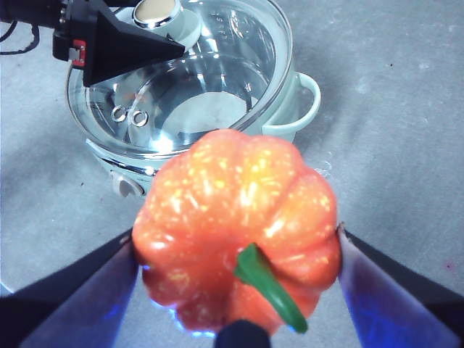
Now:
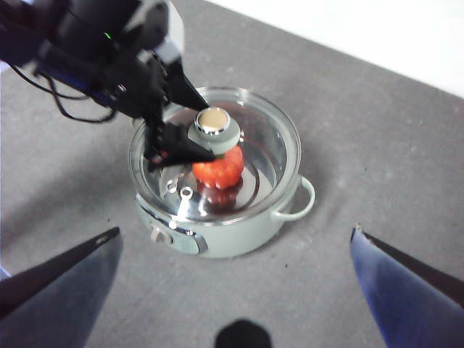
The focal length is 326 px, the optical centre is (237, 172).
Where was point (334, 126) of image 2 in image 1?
[343, 22]
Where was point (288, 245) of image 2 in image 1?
hidden
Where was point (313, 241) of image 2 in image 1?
[334, 166]
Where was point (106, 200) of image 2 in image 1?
[77, 162]
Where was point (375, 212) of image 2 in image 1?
[411, 115]
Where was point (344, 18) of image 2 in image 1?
out of view
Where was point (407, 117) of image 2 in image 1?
out of view
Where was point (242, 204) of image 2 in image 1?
hidden
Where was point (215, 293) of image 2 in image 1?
hidden
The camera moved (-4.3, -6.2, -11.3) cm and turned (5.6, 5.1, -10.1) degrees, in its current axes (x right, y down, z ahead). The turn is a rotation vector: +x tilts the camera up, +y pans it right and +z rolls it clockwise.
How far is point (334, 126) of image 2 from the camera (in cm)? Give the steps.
Same point in image 1: (343, 22)
Lens distortion: small
With the camera's turn undone = (343, 22) rotated by (-5.6, -5.1, 10.1) degrees = (329, 79)
Shift in y = 79 - 126 = -47 px
Pixels from centre = 79 - 172 = -93 px
Depth = (focal length × move down - pixels from centre × move ahead) / shift = (326 × (-6.2) - (-93) × (-11.3)) / (-47) = (-2021.2 - 1050.9) / (-47) = -3072.1 / (-47) = 65.4 cm
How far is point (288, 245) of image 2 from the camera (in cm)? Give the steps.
Same point in image 1: hidden, so can't triangulate
Estimated depth ≈ 52.0 cm
